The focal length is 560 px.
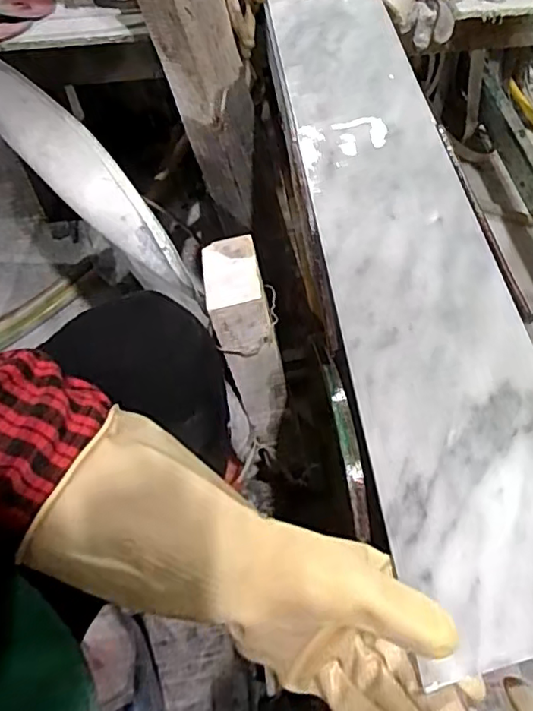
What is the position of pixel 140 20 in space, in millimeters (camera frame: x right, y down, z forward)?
(-181, -474, 726)

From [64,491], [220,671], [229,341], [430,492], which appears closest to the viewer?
[64,491]

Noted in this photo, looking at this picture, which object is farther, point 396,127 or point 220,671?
point 220,671

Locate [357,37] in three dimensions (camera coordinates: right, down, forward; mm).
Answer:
(110, -393, 606)

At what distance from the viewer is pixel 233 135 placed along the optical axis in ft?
2.507

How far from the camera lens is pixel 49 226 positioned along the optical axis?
138.0 centimetres

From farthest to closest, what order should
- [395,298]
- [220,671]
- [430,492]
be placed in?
[220,671]
[395,298]
[430,492]

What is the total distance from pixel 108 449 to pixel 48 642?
128 mm

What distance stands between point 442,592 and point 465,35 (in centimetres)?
89.6

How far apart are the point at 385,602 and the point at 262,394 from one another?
1.010ft

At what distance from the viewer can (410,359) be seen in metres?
0.442

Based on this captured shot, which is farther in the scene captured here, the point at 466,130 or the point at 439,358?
the point at 466,130

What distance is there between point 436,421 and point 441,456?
0.080 feet

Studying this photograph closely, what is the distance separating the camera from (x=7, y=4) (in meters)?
0.728

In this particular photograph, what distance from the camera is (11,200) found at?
1.413 m

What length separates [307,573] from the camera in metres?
0.361

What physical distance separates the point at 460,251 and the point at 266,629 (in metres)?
0.311

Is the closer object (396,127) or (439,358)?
(439,358)

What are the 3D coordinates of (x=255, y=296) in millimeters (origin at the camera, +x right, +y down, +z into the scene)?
(-7, -57, 500)

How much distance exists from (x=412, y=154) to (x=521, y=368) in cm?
24.5

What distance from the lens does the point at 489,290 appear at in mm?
454

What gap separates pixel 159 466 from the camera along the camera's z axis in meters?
0.364

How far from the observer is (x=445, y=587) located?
0.383 meters
